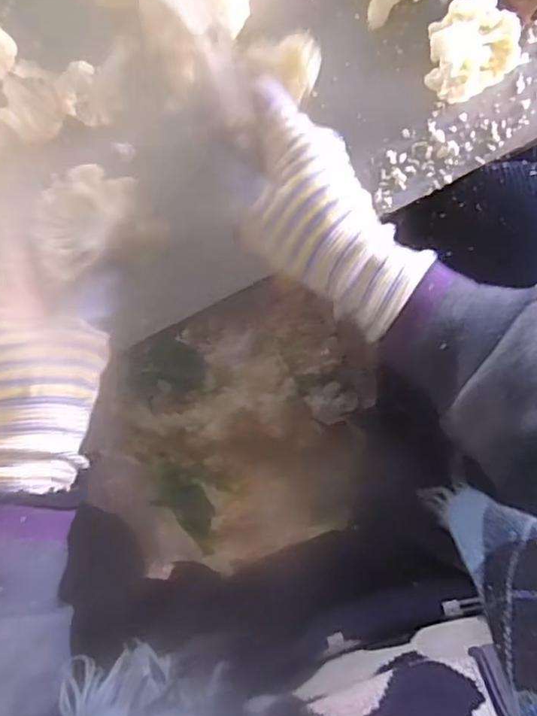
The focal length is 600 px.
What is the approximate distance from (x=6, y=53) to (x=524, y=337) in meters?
0.310

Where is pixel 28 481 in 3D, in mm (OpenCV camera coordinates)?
(-106, 54, 274)

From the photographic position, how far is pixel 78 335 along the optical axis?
0.953 feet

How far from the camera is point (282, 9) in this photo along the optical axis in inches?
14.51

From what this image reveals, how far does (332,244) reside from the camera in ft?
0.945

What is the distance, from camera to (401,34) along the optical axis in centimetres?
36.9

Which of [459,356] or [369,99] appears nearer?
[459,356]

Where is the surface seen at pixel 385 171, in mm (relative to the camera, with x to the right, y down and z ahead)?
(73, -117, 367)

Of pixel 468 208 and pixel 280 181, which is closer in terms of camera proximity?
pixel 280 181

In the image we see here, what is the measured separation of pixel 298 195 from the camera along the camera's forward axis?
0.927 ft

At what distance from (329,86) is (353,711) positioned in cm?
33.0

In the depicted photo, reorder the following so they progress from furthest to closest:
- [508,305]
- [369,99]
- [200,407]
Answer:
[200,407] → [369,99] → [508,305]

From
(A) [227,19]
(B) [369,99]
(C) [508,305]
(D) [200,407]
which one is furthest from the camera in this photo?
(D) [200,407]

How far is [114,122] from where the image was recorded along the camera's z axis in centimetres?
36.1

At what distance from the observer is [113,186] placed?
12.78 inches

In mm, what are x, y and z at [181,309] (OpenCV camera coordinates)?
(-53, -31, 372)

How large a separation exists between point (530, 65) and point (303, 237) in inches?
8.32

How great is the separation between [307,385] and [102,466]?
0.217 meters

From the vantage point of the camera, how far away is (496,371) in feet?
0.882

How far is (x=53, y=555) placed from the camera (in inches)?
11.46

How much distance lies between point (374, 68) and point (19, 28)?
228mm

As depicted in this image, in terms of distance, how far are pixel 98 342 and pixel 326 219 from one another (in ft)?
0.412
